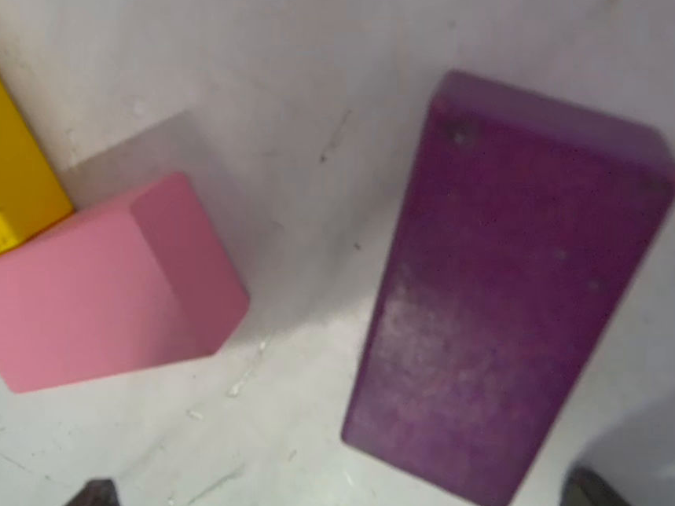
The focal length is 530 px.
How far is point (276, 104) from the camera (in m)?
0.085
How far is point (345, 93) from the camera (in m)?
0.080
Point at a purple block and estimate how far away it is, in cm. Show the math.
Pixel: (507, 289)
Endpoints: (393, 238), (601, 334)
Span in pixels = √((601 − 393)² + (334 − 238)²) = 229 px
Physical span ≈ 2.9 cm
Distance = focal length × physical span ÷ span in pixels = 530 × 2.9 ÷ 229 = 6.7 cm
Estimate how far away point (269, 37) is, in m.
0.081
